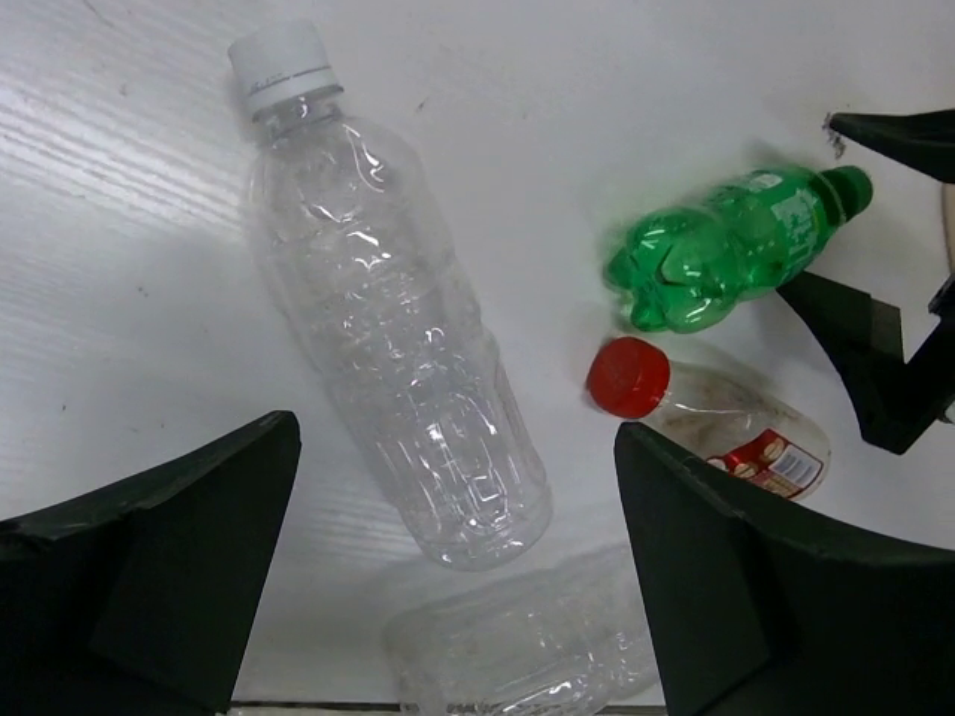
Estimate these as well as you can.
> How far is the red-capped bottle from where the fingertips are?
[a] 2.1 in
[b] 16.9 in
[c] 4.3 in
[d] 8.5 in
[d]
